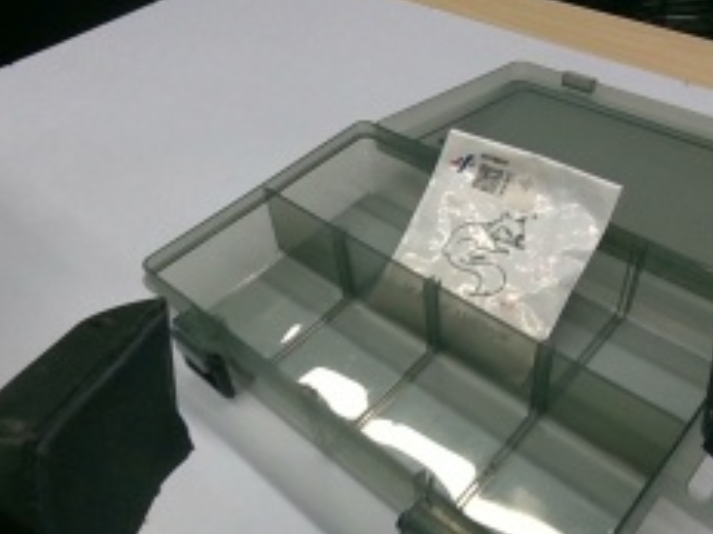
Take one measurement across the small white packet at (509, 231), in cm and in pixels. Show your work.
Physical size ≈ 7.4 cm
Opposite edges: (428, 195), (586, 266)
Size in pixels = √((586 - 428)² + (266 - 195)²) = 173 px
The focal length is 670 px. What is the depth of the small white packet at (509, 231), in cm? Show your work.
Distance from the camera = focal length × physical size / size in pixels = 670 × 7.4 / 173 = 28.7 cm
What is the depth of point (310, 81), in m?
0.438
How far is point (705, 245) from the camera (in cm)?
29.4
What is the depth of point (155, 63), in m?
0.475
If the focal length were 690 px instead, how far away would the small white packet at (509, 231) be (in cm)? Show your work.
Distance from the camera = focal length × physical size / size in pixels = 690 × 7.4 / 173 = 29.5 cm
